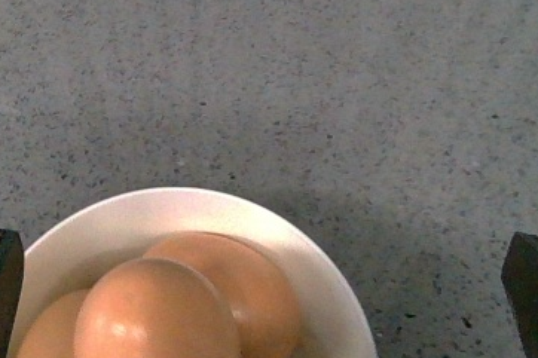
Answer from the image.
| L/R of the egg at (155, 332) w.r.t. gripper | Left |
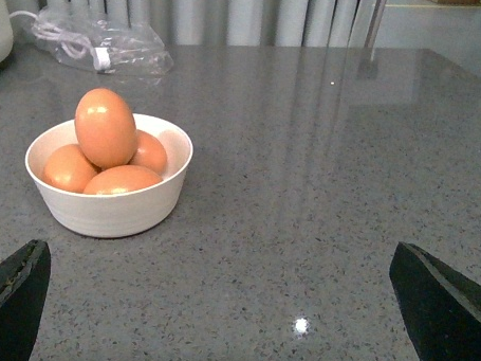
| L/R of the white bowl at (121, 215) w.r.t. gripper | Left |
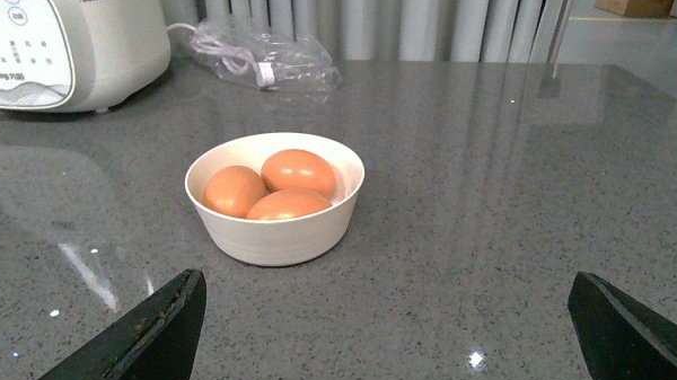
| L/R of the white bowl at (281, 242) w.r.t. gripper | Left |
